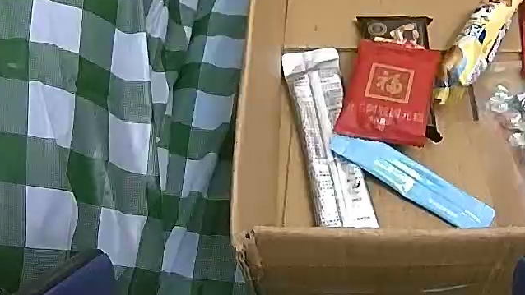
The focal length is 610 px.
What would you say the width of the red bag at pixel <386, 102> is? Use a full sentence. To fit around the red bag at pixel <386, 102>, the fingers should spread 2.1 in.
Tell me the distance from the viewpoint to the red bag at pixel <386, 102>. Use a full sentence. The red bag at pixel <386, 102> appears at a camera distance of 15.3 in.
